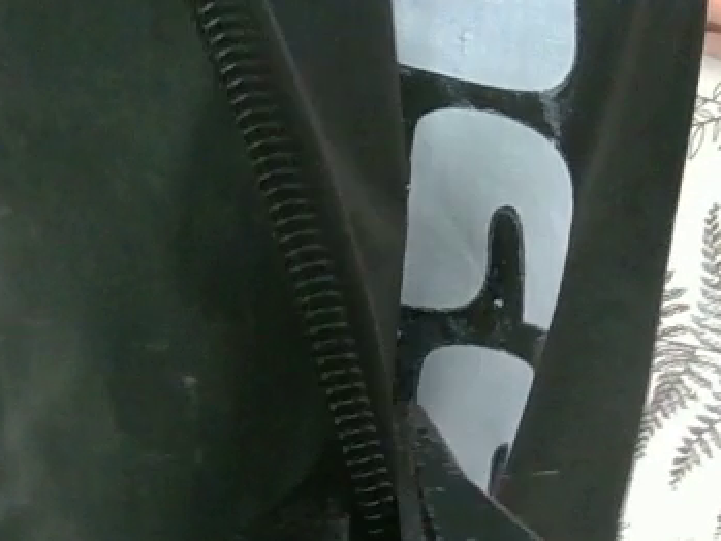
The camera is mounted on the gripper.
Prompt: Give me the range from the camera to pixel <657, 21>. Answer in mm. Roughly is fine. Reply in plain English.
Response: In camera coordinates, pixel <657, 21> has a depth of 179mm.

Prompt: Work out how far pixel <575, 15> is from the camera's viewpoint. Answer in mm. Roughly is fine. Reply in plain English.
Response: From where the picture was taken, pixel <575, 15> is about 165mm away.

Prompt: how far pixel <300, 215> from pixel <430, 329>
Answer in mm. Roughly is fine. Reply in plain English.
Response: From pixel <300, 215> to pixel <430, 329> it is 49mm.

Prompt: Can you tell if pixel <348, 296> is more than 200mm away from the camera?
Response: Nope

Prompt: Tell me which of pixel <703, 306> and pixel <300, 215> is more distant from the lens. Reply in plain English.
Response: As for pixel <703, 306> and pixel <300, 215>, the farther away is pixel <703, 306>.

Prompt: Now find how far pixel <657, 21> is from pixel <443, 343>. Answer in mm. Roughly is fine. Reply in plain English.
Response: The distance of pixel <443, 343> from pixel <657, 21> is about 82mm.

